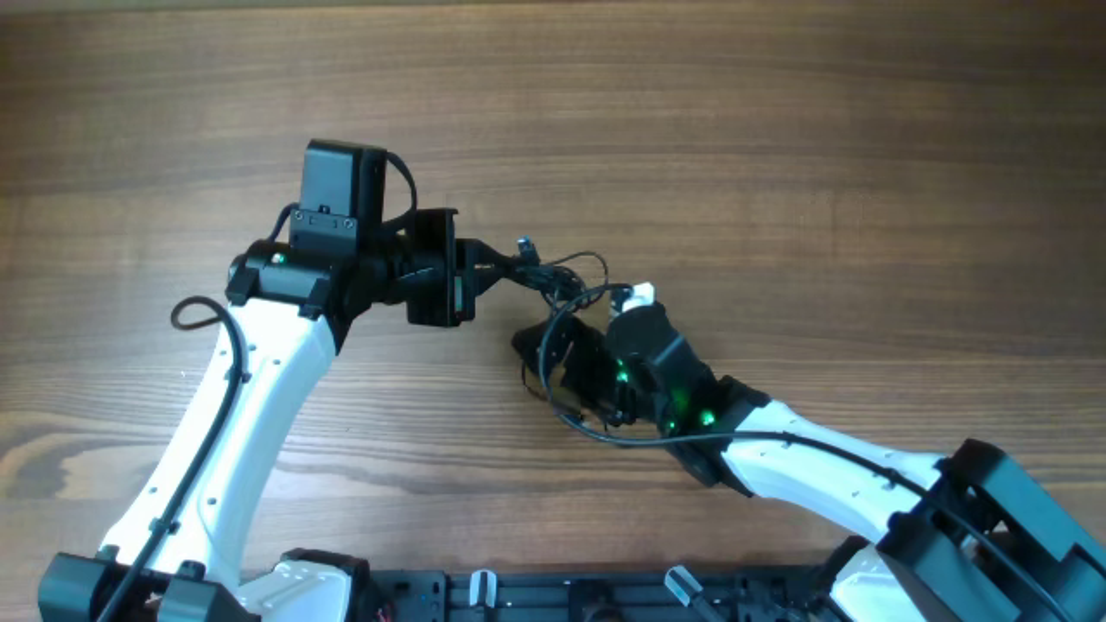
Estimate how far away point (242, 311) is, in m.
0.51
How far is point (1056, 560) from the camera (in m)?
0.44
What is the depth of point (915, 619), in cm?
55.3
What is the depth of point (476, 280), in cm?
67.8
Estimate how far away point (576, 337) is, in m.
0.77
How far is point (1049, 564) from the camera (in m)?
0.44
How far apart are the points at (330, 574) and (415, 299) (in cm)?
24.0
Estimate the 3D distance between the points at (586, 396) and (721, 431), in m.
0.16
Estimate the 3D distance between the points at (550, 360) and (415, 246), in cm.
18.3
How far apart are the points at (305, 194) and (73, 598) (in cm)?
29.7
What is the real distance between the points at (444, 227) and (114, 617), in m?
0.36
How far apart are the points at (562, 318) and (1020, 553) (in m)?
0.42
